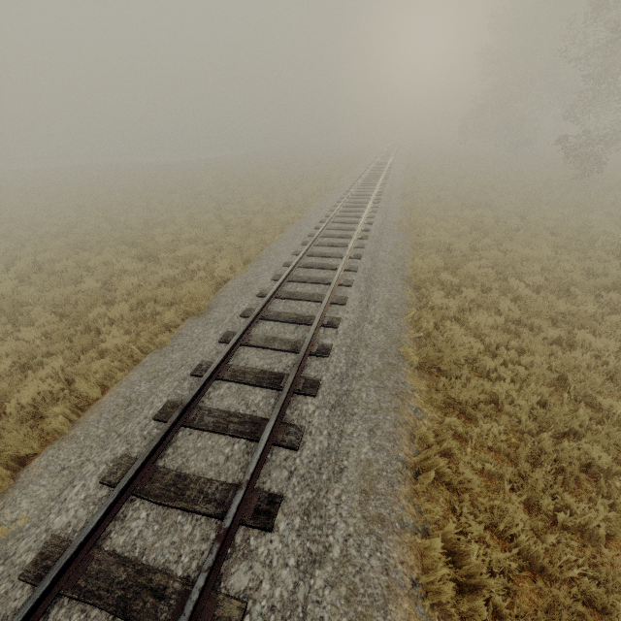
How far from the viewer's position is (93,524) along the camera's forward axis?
3.60 m

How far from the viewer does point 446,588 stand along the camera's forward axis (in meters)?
3.37

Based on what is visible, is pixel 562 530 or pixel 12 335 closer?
pixel 562 530

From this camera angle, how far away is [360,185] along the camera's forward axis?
74.5ft

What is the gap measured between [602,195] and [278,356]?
2262cm

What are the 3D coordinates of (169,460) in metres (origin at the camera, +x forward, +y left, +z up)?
(4.51, 2.05, -2.18)

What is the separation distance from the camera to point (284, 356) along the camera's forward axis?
6.43 m

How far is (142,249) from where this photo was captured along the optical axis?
44.4 ft

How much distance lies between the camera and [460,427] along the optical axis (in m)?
5.34

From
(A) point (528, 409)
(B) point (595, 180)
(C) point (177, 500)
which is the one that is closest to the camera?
(C) point (177, 500)

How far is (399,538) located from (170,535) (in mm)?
2744

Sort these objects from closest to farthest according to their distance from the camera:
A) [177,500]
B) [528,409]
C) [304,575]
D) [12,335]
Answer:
[304,575]
[177,500]
[528,409]
[12,335]

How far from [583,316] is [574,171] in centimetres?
2513

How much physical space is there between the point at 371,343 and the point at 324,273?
145 inches

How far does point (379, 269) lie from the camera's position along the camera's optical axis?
10398 millimetres

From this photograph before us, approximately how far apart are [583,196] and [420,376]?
20.7m

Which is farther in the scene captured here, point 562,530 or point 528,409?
point 528,409

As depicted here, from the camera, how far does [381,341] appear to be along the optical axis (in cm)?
702

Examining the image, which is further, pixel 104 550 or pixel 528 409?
pixel 528 409

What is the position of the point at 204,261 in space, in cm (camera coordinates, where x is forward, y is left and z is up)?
(1144, 391, 180)

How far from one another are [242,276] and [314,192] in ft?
45.6

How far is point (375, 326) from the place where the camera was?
7516 millimetres
